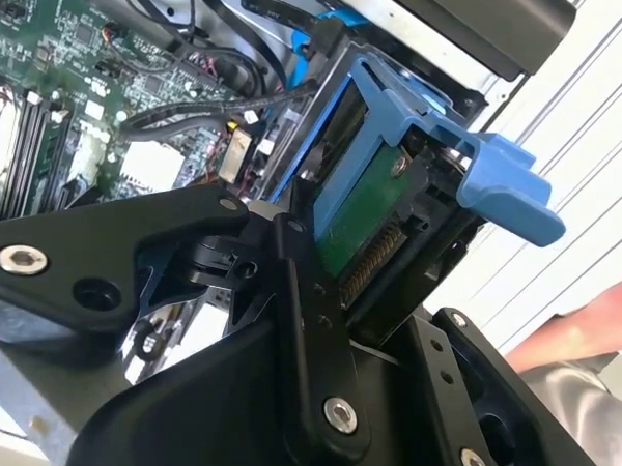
Q1. Depth reading at the surface at 38,191? Give it in millimetres. Digits only.
A1. 364

Q2. Estimate how far from the lens the surface at 248,385 is. Give it in millimetres. Digits only.
A2. 71

Q3. hey which is further back, the surface at 592,35 or the surface at 420,215
A3. surface at 592,35

Q4. depth from camera for the surface at 8,406
Give it in millimetres. Digits only.
A4. 64

Q5. For the surface at 43,50 and the surface at 610,278, whose distance to the camera is larger?
A5. surface at 610,278

